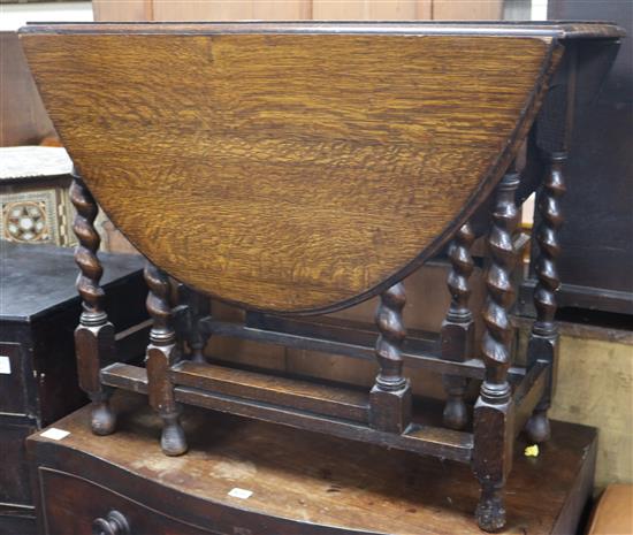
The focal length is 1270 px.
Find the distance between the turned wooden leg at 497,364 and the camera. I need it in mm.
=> 1669
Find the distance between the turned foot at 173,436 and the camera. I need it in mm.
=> 1942
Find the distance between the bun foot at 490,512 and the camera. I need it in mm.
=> 1722
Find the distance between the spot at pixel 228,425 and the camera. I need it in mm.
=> 2054
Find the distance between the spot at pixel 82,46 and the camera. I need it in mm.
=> 1776
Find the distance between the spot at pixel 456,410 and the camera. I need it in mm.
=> 1983
